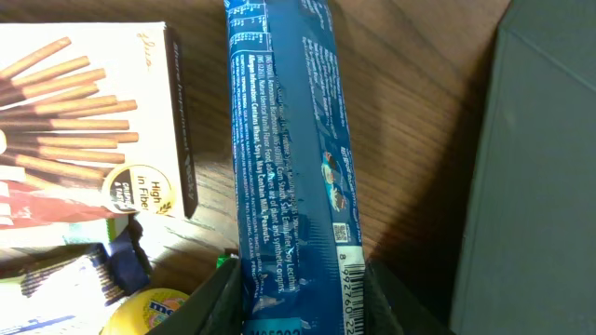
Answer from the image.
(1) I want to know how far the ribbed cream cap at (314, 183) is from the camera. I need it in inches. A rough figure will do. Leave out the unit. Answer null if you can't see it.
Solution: null
(2) Which object, the point at (319, 308) or the point at (160, 261), has more distance to the camera?
Solution: point at (160, 261)
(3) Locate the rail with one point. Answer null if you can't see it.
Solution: null
(4) Tell me how far into the scene the long glossy blue biscuit packet at (289, 158) sits, measured from the camera. I need it in inches. A rough figure will do. Leave out the unit. Answer null if you can't see it.
Solution: 3
